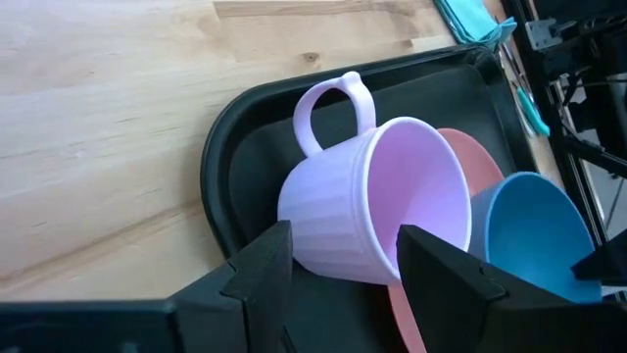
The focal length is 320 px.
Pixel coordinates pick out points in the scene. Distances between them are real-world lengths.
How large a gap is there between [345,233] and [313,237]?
0.080ft

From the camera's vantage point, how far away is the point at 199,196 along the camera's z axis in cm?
18.3

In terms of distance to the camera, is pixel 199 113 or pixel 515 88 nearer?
pixel 199 113

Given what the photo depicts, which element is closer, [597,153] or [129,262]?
[129,262]

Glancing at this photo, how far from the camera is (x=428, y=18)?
15.10 inches

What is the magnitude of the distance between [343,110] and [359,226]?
0.485 ft

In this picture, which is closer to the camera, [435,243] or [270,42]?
[435,243]

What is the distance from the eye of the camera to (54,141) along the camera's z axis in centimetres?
14.6

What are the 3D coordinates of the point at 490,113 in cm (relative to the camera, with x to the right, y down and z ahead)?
(23.9, -9.1, 43.3)

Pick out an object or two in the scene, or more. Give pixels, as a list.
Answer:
- lilac mug [367,200]

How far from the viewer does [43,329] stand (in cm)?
3.6

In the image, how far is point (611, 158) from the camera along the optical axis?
544mm

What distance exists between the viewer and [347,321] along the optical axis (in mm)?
229

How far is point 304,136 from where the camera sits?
0.20 m

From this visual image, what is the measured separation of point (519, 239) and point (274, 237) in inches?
12.48

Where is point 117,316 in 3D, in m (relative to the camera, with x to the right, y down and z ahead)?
(-0.022, 0.015, 0.035)

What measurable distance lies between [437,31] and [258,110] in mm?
303

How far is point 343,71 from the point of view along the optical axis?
9.89 inches
